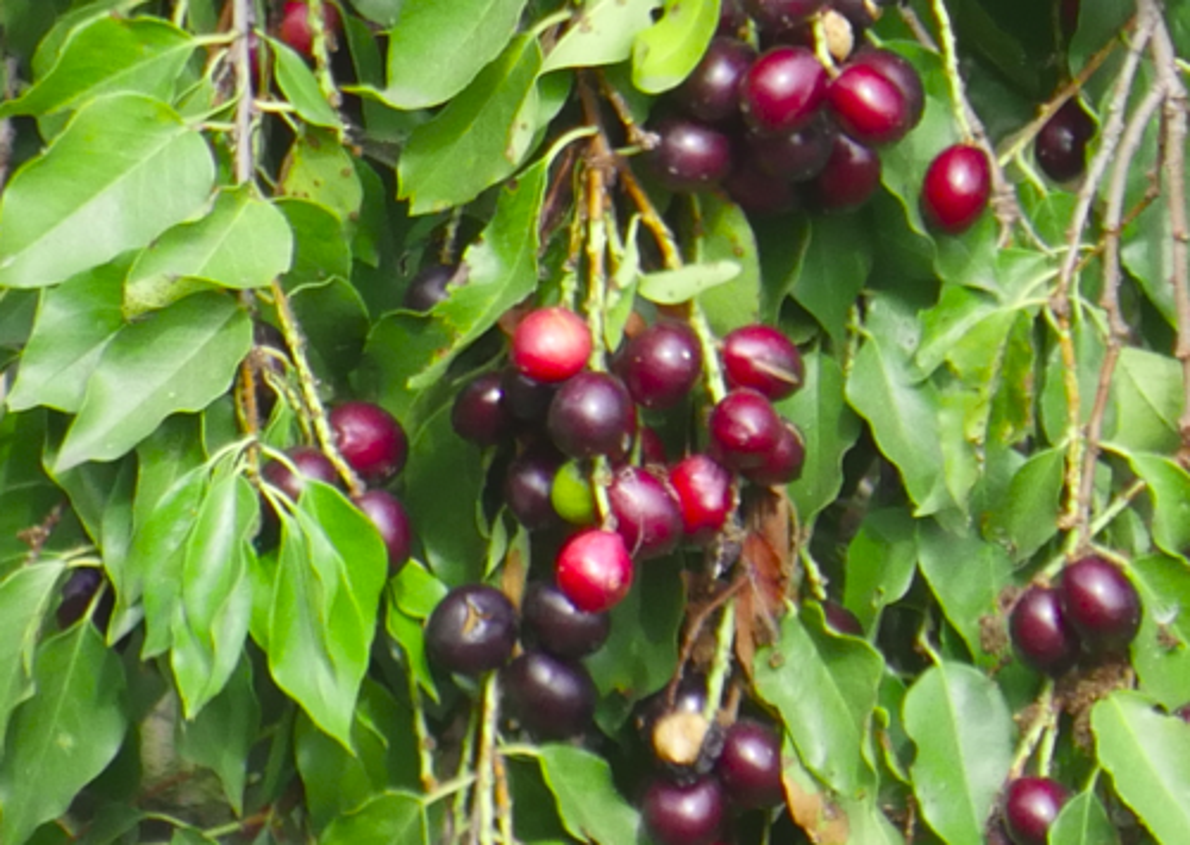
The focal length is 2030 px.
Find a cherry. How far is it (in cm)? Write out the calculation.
Position in the image: (1100, 603)
Endpoints: (1079, 560), (1122, 648)
Size in the image = sqrt((1122 - 1079)^2 + (648 - 560)^2) = 98 px
True size ≈ 1.2 cm
Distance from the camera = focal length * true size / size in the image = 2030 * 1.2 / 98 = 24.9 cm
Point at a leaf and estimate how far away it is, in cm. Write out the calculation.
Position in the image: (158, 374)
Endpoints: (55, 465), (239, 308)
Size in the image = sqrt((239 - 55)^2 + (465 - 308)^2) = 242 px
True size ≈ 2.9 cm
Distance from the camera = focal length * true size / size in the image = 2030 * 2.9 / 242 = 24.3 cm
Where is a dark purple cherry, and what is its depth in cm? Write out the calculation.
Position in the image: (472, 629)
Endpoints: (434, 662), (505, 598)
Size in the image = sqrt((505 - 434)^2 + (662 - 598)^2) = 96 px
True size ≈ 1.2 cm
Distance from the camera = focal length * true size / size in the image = 2030 * 1.2 / 96 = 25.4 cm
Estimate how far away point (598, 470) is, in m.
0.236
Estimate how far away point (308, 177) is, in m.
0.266
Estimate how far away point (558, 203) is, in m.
0.259
